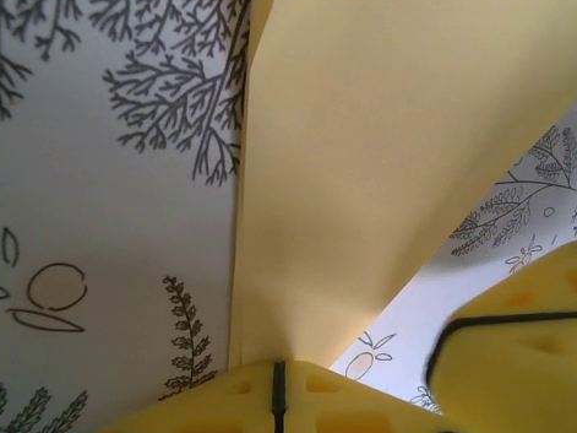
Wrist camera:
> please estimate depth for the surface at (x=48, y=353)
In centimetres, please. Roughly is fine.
Roughly 6 centimetres
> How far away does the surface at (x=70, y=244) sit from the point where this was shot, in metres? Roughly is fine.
Roughly 0.06 metres
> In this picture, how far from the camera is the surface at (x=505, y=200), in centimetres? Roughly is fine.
Roughly 12 centimetres
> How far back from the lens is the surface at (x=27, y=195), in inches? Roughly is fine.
Roughly 2 inches
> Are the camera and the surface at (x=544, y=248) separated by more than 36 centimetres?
No
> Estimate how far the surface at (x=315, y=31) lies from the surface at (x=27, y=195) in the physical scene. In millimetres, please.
Roughly 44 millimetres
